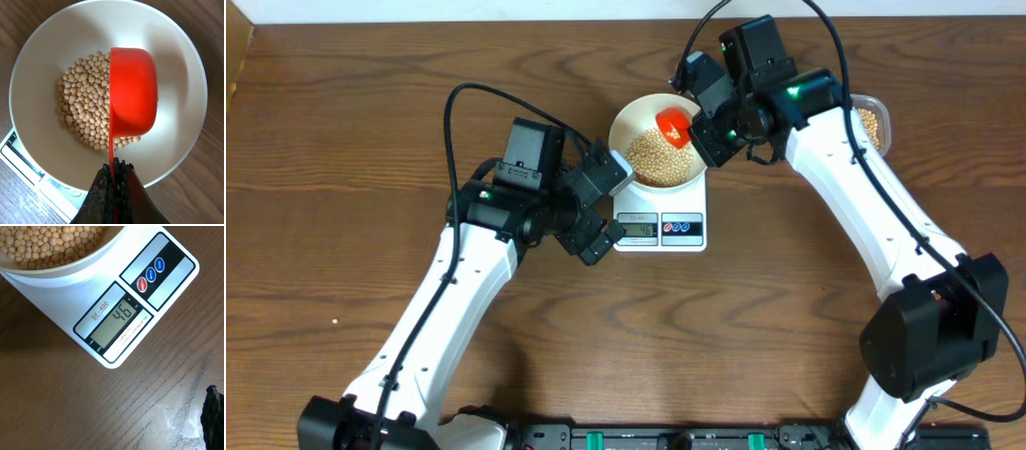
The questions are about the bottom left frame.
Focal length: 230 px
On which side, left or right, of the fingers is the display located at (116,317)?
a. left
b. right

b.

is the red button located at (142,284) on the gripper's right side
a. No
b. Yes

b.

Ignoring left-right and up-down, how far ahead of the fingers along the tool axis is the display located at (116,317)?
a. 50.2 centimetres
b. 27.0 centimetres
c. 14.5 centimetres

c.

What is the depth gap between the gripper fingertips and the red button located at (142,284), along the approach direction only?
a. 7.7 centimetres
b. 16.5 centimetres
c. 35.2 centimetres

b.

